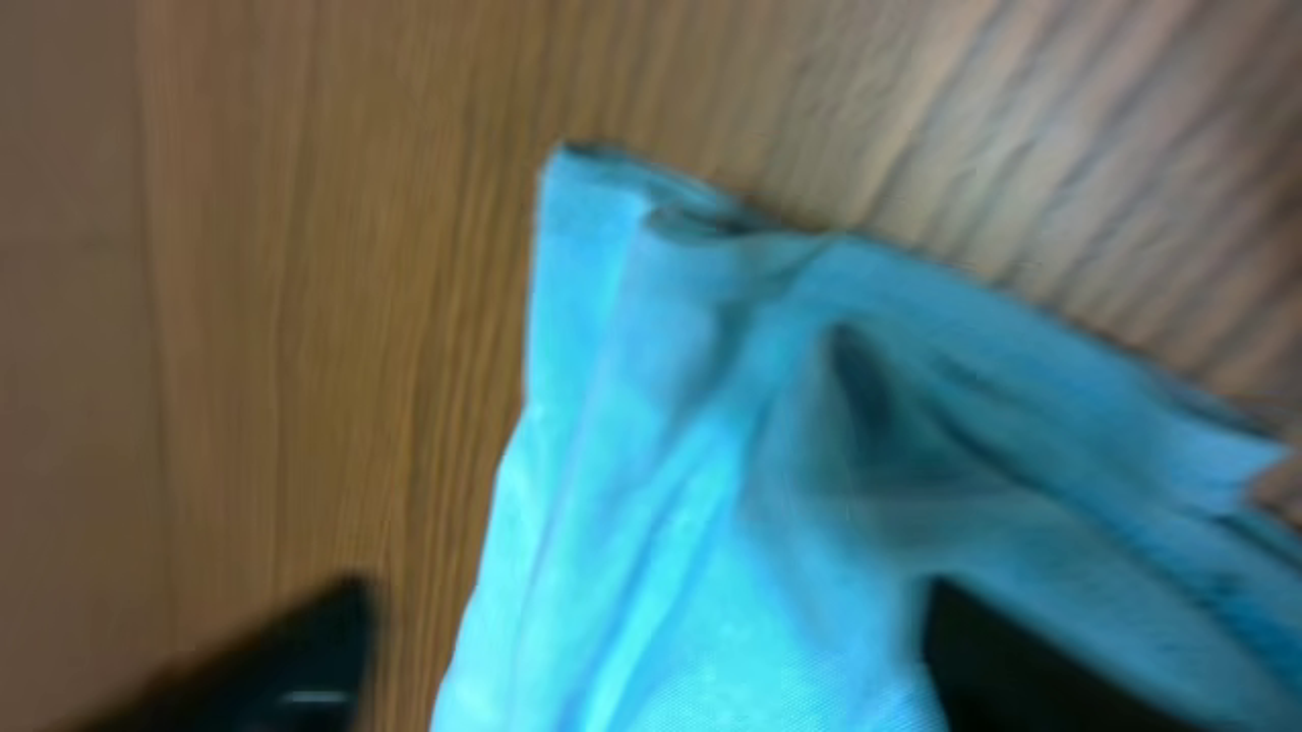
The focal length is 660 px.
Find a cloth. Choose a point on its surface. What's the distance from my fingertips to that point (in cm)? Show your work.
Where the fingertips would meet: at (643, 605), depth ~ 9.5 cm
Cloth: at (820, 430), depth ~ 13.9 cm
Ahead = object depth - fingertip depth = 13.9 - 9.5 = 4.4 cm
Right of the fingertips ~ 3.7 cm
Down from the fingertips ~ -2.1 cm
Straight-line distance = sqrt(ahead**2 + right**2 + down**2) = sqrt(4.4**2 + 3.7**2 + (-2.1)**2) = 6.1 cm
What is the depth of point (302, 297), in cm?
28.4
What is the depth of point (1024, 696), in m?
0.064
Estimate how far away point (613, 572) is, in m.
0.176
